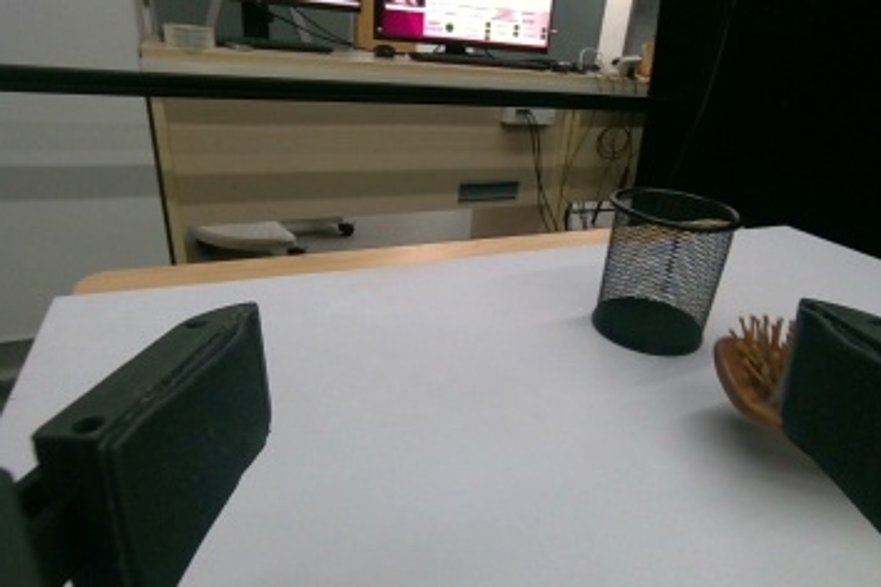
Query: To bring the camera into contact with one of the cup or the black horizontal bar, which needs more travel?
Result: the black horizontal bar
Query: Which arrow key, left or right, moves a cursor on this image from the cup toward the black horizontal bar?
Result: left
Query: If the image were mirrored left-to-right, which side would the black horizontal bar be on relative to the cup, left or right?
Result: right
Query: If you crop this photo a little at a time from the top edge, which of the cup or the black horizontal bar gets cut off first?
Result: the black horizontal bar
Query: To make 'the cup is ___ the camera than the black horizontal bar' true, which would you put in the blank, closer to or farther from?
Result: closer to
